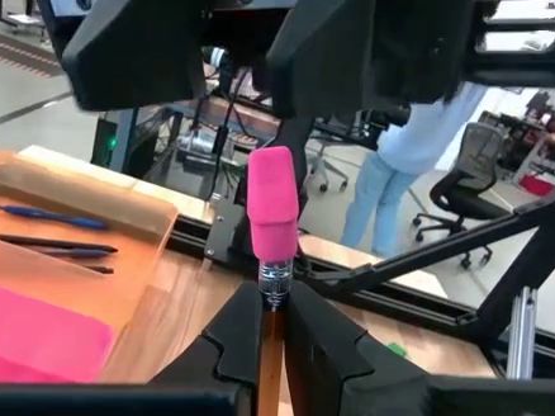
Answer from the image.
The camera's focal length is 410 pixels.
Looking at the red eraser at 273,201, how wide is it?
1.1 cm
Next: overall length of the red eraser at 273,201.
2.6 cm
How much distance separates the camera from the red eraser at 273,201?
9.2 cm
